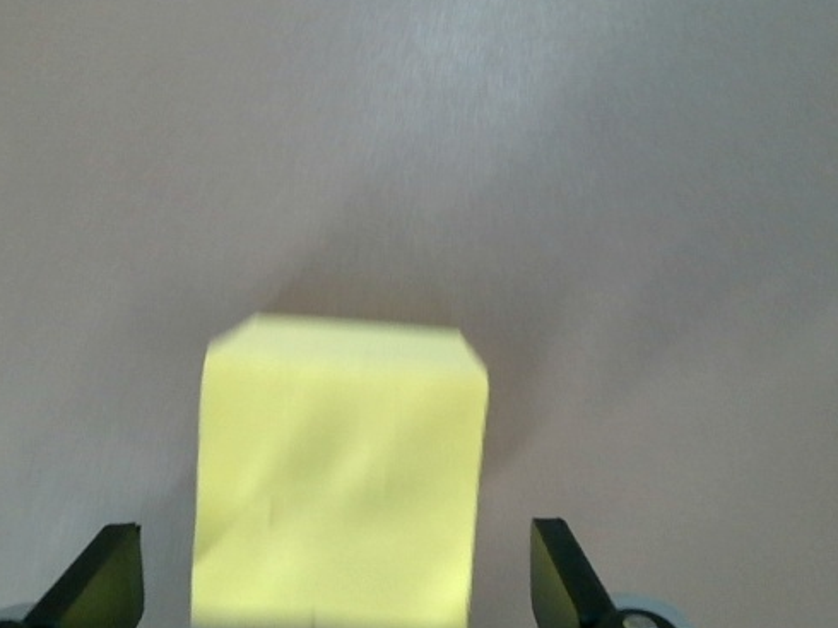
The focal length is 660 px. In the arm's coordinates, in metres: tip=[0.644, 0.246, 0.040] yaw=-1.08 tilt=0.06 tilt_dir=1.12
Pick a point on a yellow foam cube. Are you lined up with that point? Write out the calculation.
Yellow foam cube: pixel (339, 476)
Spot straight below the gripper: (336, 533)
Offset right in the image ≈ 0.002 m
Offset up in the image ≈ 0.021 m
Image right, in the arm's axes = (cos(yaw), sin(yaw)) = (cos(-1.08), sin(-1.08)) = (0.471, -0.882)
Image up, in the arm's axes = (-sin(yaw), cos(yaw)) = (0.882, 0.471)
Move = offset right · image right + offset up · image up = 0.002 · (0.471, -0.882) + 0.021 · (0.882, 0.471) = (0.019, 0.008) m
Target = tip + move = (0.644, 0.246) + (0.019, 0.008) = (0.663, 0.254) m
Distance to move = √(0.019² + 0.008²) = 0.021 m
Lined up (within 0.02 m)? 0.021 ≥ 0.02, so no
